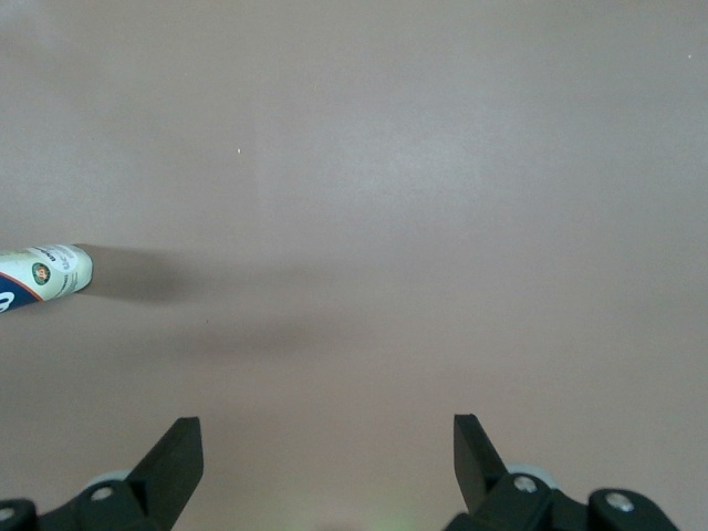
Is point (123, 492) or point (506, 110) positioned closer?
point (123, 492)

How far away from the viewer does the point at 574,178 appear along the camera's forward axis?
64.4cm

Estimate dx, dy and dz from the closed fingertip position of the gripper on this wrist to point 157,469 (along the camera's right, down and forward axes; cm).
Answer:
(-4.4, -0.4, -4.8)

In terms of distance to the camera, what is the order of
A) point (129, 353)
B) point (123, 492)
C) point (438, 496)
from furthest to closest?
1. point (438, 496)
2. point (129, 353)
3. point (123, 492)

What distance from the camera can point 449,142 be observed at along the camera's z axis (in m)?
0.630

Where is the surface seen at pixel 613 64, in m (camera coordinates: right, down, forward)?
(0.376, -0.297, 0.621)

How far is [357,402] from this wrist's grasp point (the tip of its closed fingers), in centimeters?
54.5

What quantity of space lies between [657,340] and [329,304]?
1.752 feet

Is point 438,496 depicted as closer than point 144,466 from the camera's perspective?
No

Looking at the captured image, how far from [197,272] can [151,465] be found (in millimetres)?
565

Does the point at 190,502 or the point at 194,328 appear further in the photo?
the point at 190,502

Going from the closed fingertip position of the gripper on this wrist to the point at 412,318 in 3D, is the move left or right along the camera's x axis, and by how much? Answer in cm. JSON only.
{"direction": "right", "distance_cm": 9.7}

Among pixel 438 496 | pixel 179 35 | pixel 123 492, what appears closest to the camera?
pixel 123 492

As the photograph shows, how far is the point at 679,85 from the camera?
0.628 metres

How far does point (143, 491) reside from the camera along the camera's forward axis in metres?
0.113

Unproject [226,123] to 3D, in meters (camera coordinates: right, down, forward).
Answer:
(-0.188, -0.208, 0.615)

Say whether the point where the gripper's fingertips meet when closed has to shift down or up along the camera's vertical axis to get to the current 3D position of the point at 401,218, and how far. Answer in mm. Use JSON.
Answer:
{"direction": "up", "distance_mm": 133}

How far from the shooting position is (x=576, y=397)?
0.697 metres

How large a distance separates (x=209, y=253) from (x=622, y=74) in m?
0.666

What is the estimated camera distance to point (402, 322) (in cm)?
66.9

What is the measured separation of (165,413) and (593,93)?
819mm

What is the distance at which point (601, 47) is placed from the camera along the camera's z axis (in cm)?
61.6

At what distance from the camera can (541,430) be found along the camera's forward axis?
704 mm

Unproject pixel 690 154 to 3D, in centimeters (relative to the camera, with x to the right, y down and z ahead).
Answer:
(50.7, -17.2, 64.3)

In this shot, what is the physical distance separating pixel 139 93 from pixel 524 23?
22.04 inches

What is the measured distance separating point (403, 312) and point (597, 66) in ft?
1.515

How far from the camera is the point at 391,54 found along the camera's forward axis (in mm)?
609
